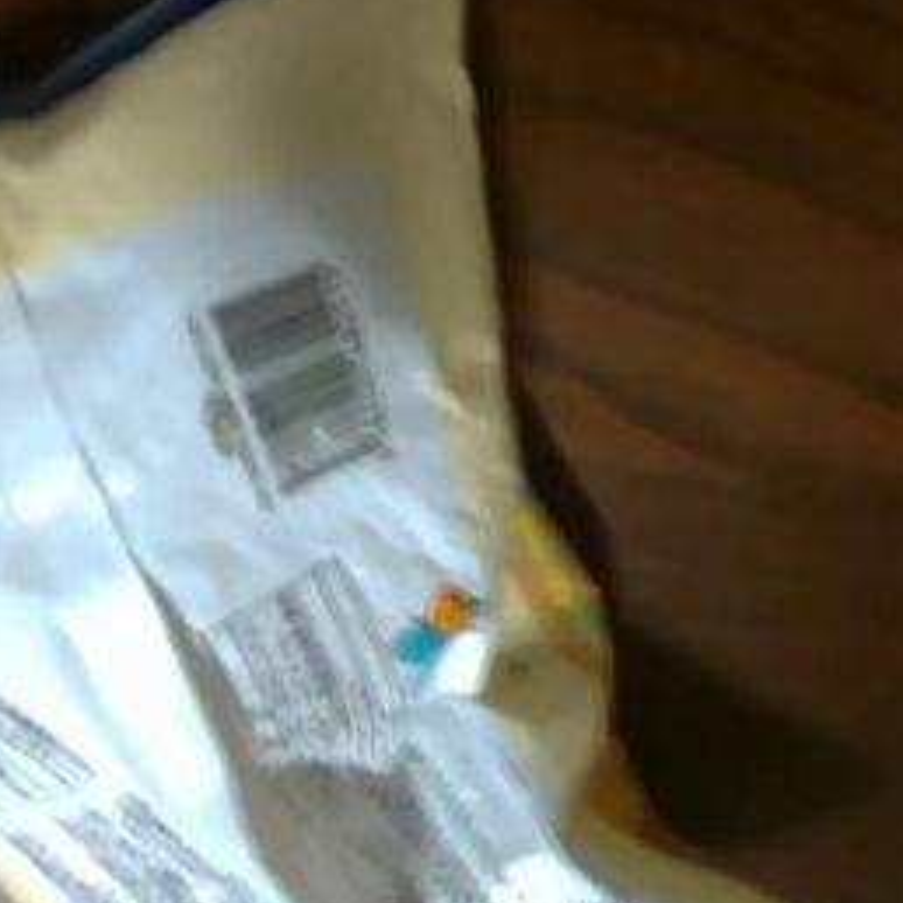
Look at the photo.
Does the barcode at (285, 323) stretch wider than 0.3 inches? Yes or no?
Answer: yes
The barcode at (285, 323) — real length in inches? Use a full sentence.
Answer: Tip to tip, the barcode at (285, 323) measures about 1.1 inches.
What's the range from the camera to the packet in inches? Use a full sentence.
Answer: The distance from the camera to the packet comes out to 6.2 inches.
